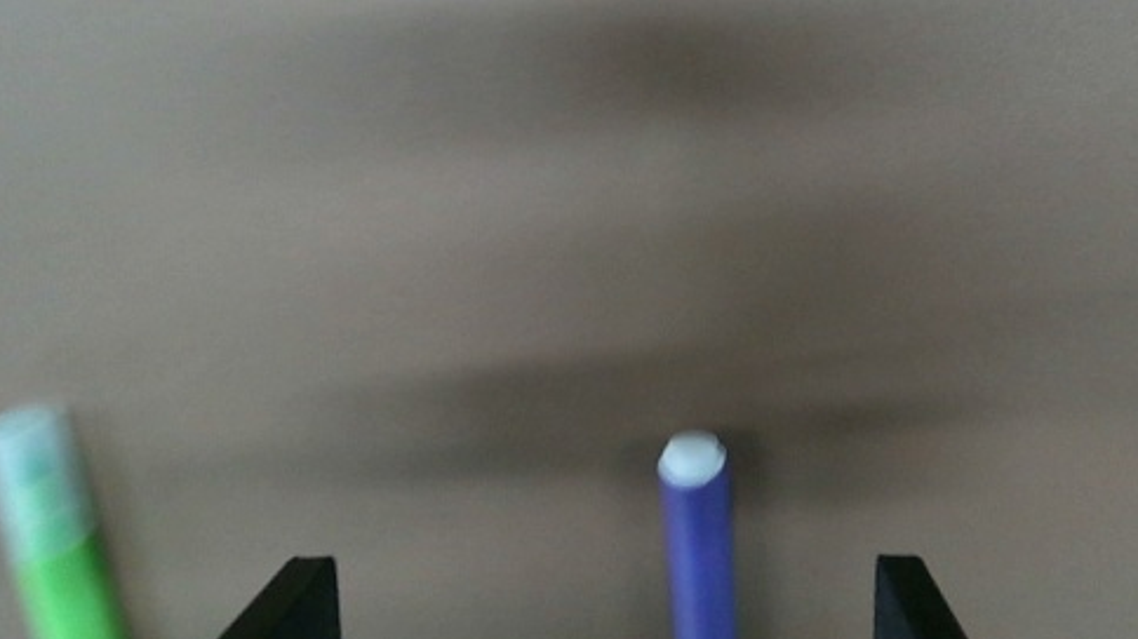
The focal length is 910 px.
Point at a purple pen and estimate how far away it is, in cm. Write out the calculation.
Pixel: (701, 600)
Edge pixels: (671, 610), (736, 607)
Size in pixels = √((736 − 671)² + (610 − 607)²) = 65 px
Physical size ≈ 1.6 cm
Depth = focal length × physical size / size in pixels = 910 × 1.6 / 65 = 22.4 cm
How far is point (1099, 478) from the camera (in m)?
0.21
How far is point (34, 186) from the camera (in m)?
0.20
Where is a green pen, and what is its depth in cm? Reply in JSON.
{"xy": [55, 583], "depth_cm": 22.5}
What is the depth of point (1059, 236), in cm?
18.9
